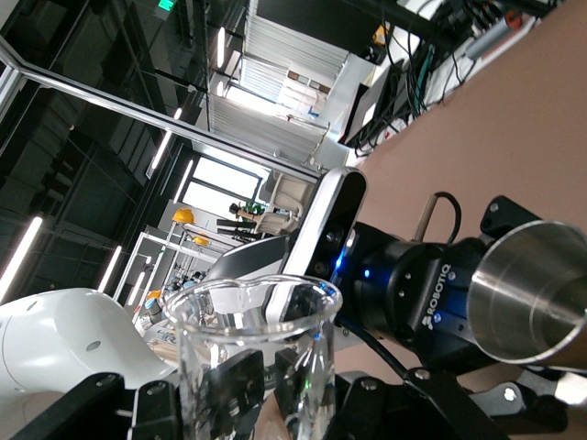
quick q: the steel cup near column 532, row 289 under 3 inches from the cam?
No
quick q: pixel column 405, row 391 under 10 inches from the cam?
Yes
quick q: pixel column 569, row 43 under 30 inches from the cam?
Yes
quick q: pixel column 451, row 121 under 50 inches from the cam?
Yes
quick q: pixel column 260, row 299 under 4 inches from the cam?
No
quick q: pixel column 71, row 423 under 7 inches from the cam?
Yes
